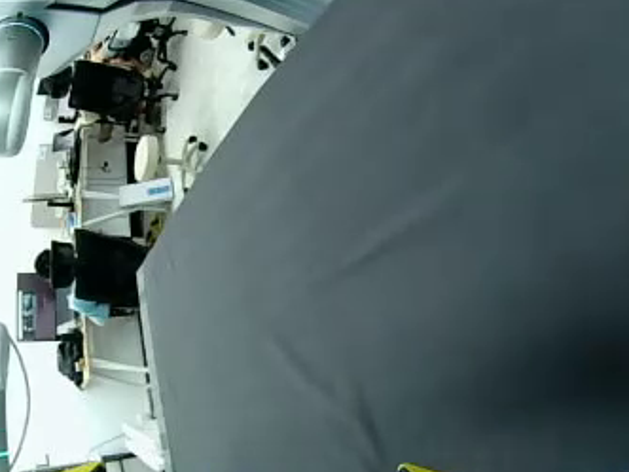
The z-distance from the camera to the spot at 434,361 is 0.4 meters.
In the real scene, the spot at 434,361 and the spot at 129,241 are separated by 2.5 meters, point to point.
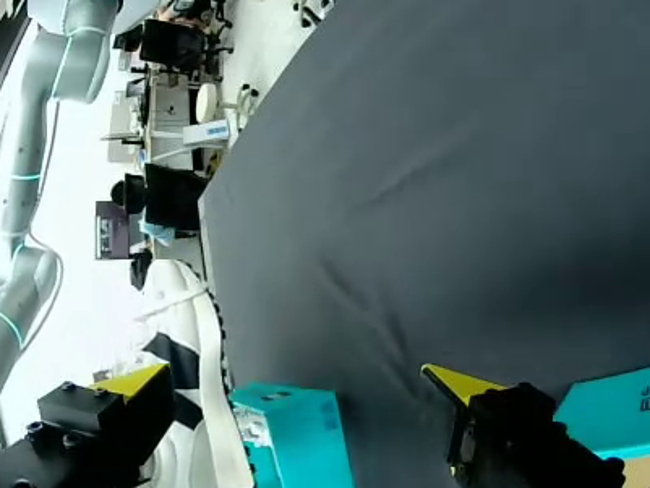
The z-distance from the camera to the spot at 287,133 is 0.7 meters.
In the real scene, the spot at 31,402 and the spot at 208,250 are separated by 2.8 meters, point to point.
